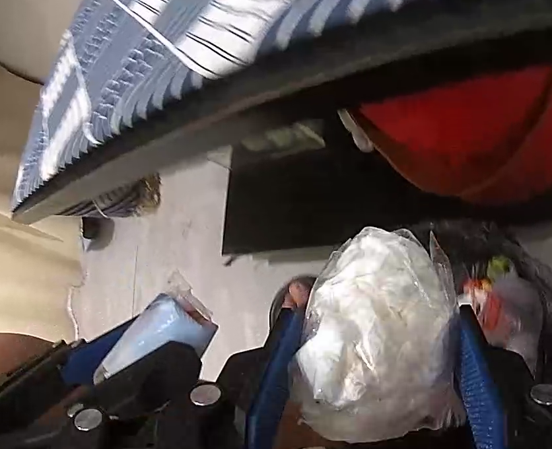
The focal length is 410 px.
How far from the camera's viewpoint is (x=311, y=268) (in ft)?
2.049

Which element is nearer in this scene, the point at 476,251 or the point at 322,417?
the point at 322,417

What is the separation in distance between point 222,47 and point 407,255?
0.372 feet

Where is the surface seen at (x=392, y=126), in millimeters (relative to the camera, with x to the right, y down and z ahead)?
(88, -76, 298)

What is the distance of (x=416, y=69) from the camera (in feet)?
0.393

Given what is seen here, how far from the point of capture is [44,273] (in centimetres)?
110.2

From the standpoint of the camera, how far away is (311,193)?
0.578 meters

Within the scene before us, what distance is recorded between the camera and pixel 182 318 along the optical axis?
144 millimetres

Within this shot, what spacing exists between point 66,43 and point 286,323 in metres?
0.513

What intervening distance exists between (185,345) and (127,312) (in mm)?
914

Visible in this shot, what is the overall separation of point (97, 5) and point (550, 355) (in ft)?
1.996

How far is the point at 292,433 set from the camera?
40.1 centimetres

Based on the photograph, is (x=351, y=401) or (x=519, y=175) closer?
(x=351, y=401)

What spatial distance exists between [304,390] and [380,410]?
0.069ft

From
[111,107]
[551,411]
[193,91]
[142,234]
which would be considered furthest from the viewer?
[142,234]

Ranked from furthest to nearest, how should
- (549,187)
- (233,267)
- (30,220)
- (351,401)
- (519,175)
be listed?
1. (233,267)
2. (30,220)
3. (549,187)
4. (519,175)
5. (351,401)

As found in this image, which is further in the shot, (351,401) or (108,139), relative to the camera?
(108,139)

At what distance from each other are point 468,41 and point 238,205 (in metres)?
0.582

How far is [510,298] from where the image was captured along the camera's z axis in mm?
369

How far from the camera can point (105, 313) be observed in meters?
1.044

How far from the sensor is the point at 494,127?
246 millimetres

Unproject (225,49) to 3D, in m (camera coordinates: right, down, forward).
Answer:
(-0.023, -0.071, 0.155)

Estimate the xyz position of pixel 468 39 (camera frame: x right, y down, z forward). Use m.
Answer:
(0.055, -0.056, 0.102)
